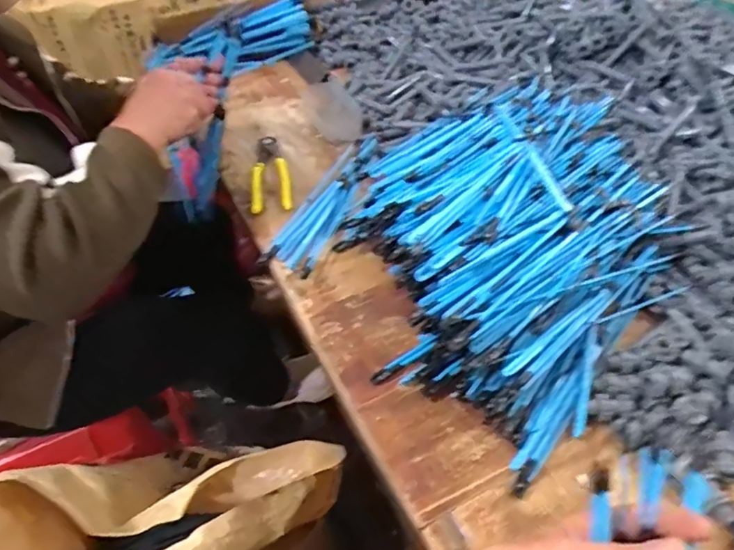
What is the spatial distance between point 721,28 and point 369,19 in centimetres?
59.8

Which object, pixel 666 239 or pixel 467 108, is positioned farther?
pixel 467 108

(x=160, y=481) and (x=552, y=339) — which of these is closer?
(x=552, y=339)

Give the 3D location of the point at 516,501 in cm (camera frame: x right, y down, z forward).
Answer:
(12.0, 18.2, 41.5)

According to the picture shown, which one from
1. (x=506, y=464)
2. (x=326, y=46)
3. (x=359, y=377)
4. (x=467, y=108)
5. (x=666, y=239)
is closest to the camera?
(x=506, y=464)

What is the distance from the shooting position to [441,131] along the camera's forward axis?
70.8 centimetres

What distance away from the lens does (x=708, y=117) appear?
0.670m

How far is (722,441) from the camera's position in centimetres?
42.8

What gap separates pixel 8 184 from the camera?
1.479 feet

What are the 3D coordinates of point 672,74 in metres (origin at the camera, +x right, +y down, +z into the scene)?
(0.413, -0.272, 0.701)

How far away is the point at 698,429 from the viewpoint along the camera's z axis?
1.435 ft

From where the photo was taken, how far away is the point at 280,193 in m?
0.701

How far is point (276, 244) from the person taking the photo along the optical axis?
2.082 ft

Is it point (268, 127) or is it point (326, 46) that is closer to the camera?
point (268, 127)

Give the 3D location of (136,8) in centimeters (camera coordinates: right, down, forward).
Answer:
(-83.3, -96.3, 186.9)

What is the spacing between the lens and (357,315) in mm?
554

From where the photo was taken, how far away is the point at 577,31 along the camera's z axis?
0.752 meters

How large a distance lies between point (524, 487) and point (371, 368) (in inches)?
6.86

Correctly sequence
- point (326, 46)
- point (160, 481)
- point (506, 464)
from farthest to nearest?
1. point (326, 46)
2. point (160, 481)
3. point (506, 464)

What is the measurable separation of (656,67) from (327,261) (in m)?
0.519

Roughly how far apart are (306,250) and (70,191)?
0.829 ft

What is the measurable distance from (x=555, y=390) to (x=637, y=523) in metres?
0.174

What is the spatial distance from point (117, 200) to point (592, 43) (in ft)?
2.172
